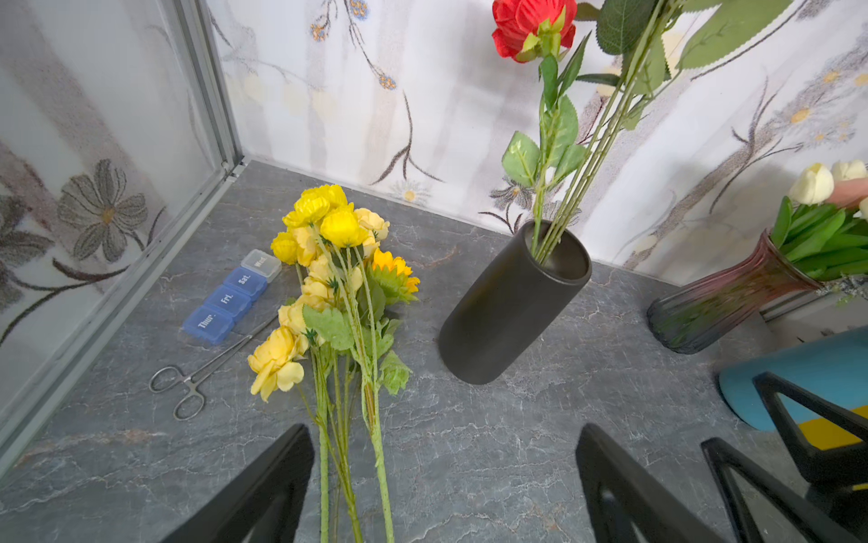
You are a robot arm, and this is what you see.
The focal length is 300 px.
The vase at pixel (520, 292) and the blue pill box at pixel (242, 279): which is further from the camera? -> the blue pill box
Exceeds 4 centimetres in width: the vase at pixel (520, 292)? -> yes
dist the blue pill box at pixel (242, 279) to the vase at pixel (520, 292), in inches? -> roughly 12.6 inches
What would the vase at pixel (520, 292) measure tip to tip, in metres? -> roughly 0.207 metres
